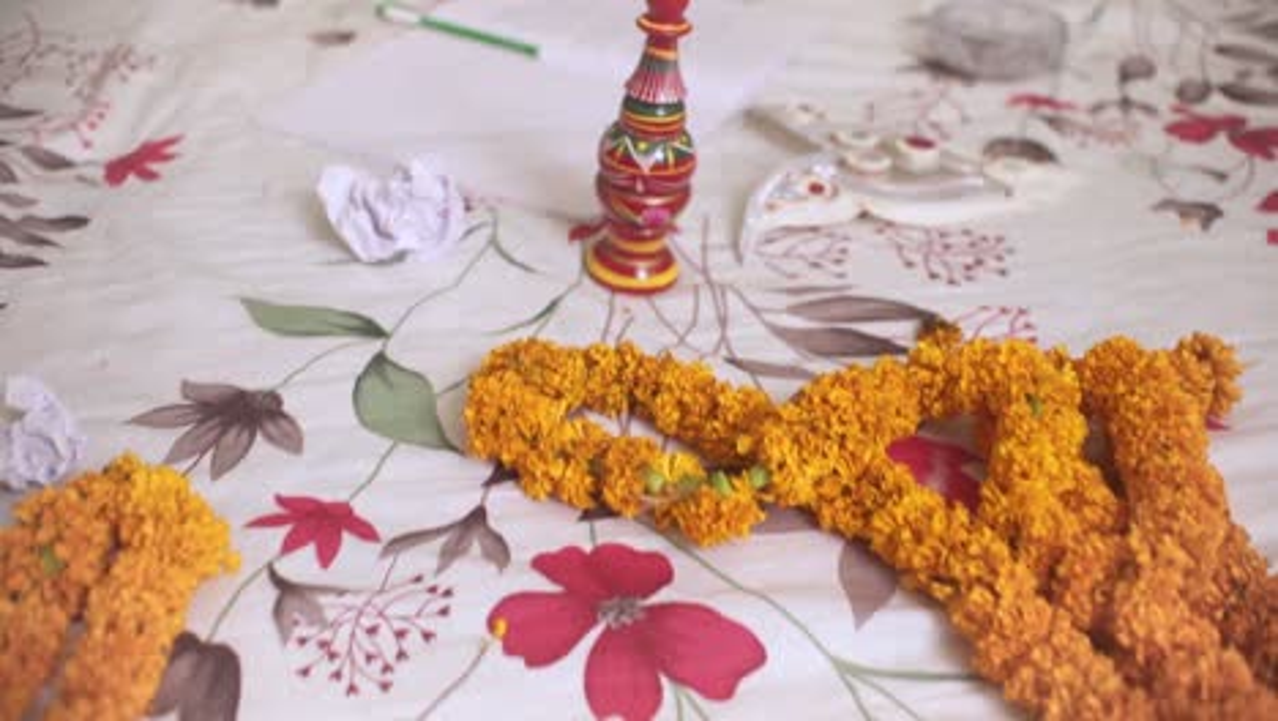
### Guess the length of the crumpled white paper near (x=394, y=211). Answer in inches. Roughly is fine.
3

